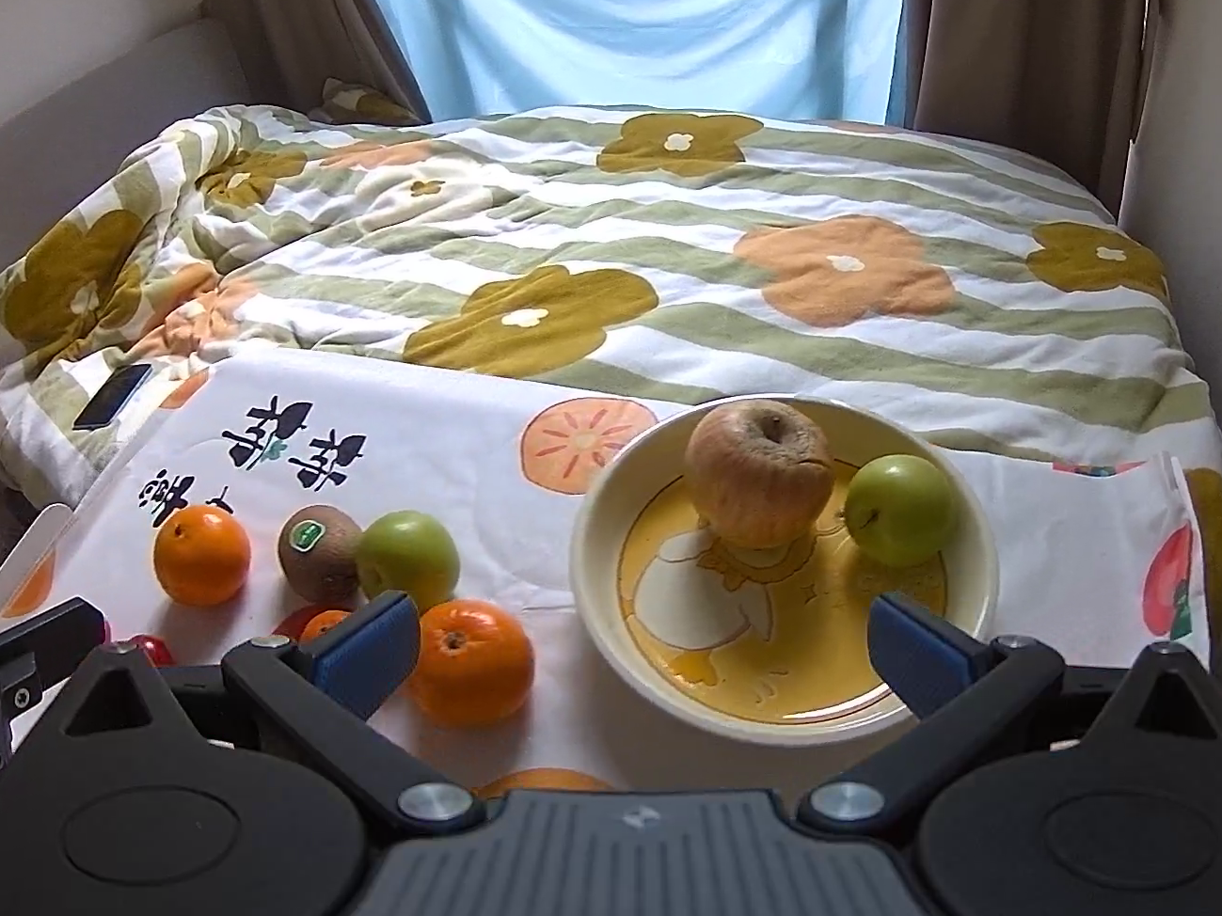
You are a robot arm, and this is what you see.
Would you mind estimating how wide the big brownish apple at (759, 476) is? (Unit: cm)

6.8cm

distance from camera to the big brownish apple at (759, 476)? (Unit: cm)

30.5cm

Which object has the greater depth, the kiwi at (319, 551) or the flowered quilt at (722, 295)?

the flowered quilt

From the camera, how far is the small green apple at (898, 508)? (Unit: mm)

306mm

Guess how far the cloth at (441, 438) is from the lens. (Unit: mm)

435mm

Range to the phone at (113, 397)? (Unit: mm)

814mm

